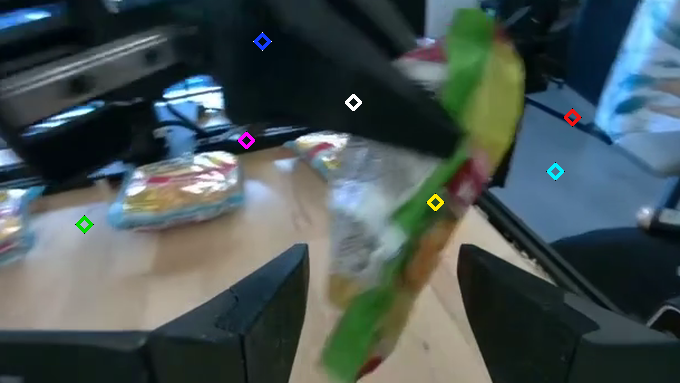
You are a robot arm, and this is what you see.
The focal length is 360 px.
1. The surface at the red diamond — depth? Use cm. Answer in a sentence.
From where the picture was taken, the surface at the red diamond is about 229.6 centimeters away.
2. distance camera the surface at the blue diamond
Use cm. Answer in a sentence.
In this image, the depth of the surface at the blue diamond is roughly 11.1 centimeters.
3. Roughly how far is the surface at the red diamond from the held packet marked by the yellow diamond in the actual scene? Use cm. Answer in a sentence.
From the surface at the red diamond to the held packet marked by the yellow diamond it is 268.9 centimeters.
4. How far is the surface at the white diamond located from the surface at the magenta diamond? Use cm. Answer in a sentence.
The 3D distance between the surface at the white diamond and the surface at the magenta diamond comes to 43.6 centimeters.
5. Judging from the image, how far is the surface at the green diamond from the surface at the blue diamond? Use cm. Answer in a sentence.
distance from the surface at the green diamond to the surface at the blue diamond is roughly 41.5 centimeters
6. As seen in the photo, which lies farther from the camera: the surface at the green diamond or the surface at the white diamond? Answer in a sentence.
Of the surface at the green diamond and the surface at the white diamond, the camera is farther from the surface at the green diamond.
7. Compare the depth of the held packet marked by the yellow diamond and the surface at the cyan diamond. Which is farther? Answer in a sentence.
Comparing the held packet marked by the yellow diamond with the surface at the cyan diamond, the object at greater depth is the surface at the cyan diamond.
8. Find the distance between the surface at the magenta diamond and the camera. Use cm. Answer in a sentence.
From the lens, the surface at the magenta diamond is about 51.9 centimeters away.
